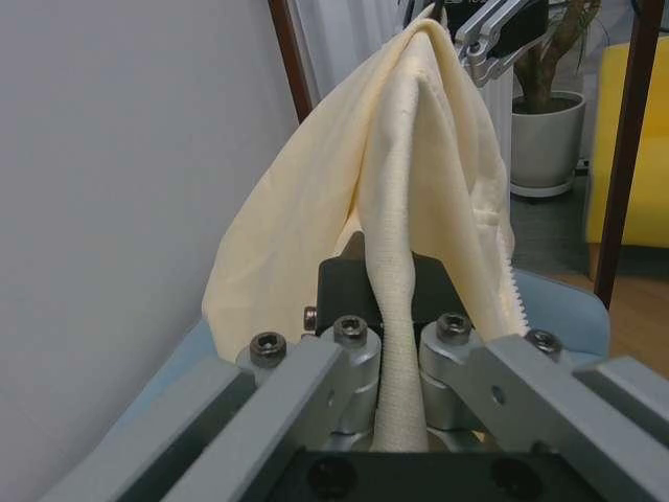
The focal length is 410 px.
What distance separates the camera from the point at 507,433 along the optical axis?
103 millimetres

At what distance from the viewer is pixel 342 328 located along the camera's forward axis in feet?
0.442

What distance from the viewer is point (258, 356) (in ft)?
0.407

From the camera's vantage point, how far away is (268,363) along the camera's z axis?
0.406 ft

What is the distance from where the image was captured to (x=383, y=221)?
0.550 ft

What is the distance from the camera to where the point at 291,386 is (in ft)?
0.319

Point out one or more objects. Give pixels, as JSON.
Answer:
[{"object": "potted plant", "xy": [545, 135]}]

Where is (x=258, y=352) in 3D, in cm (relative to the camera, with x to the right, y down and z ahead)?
(-2.3, 3.0, 12.4)

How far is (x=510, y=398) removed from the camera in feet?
0.329

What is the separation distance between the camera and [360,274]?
0.592 ft
